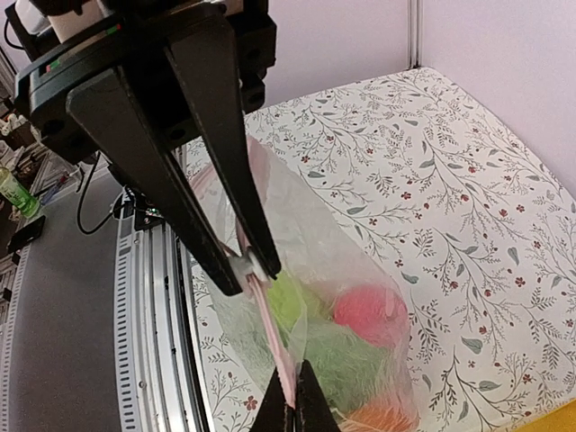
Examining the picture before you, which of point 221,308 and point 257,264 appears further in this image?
point 221,308

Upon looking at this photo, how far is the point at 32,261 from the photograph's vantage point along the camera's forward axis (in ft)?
1.903

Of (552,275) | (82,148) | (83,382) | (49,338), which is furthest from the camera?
(49,338)

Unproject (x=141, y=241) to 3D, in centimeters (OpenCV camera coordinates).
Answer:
(-28.4, 5.3, 54.3)

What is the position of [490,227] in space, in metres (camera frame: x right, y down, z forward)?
(0.321, 0.021, 0.419)

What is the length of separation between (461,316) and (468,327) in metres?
0.018

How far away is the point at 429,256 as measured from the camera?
0.416 m

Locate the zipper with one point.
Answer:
(277,346)

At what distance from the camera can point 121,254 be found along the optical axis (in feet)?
1.751

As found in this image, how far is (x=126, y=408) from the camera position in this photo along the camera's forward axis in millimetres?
350

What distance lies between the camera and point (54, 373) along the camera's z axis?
0.394 m

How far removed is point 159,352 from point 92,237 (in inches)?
13.31

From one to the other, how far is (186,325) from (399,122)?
56.3 cm

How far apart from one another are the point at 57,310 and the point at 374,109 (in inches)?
31.99

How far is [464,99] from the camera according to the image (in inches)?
24.61

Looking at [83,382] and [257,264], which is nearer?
[257,264]

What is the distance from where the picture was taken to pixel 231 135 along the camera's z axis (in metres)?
0.085

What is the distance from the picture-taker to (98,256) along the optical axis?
21.37 inches
